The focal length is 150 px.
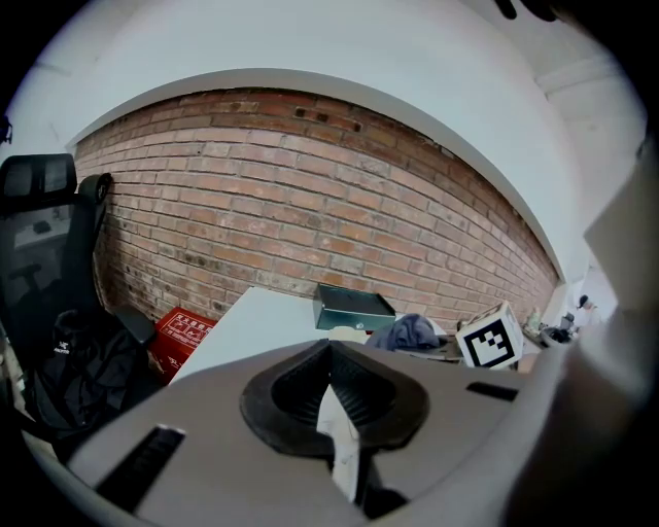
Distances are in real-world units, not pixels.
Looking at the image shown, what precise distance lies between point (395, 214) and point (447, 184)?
267mm

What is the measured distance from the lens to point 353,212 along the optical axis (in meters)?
0.49

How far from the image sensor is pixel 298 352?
8.6 cm

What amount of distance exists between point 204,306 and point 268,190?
0.55 metres

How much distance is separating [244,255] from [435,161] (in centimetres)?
78.4

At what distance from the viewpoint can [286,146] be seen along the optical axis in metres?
0.42

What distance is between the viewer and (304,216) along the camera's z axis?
19.26 inches

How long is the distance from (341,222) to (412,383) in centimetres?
48.7

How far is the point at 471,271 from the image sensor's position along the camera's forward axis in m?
0.60

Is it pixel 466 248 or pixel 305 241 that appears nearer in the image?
pixel 305 241

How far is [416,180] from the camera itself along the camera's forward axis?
0.47m

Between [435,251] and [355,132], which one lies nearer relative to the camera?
[355,132]

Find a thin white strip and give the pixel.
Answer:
[340,448]

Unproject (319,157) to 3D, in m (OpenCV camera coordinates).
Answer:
(-0.030, -0.337, 0.441)

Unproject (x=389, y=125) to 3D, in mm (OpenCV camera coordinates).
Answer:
(211, -483, 416)

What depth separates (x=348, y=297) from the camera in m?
0.50

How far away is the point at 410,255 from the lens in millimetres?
549
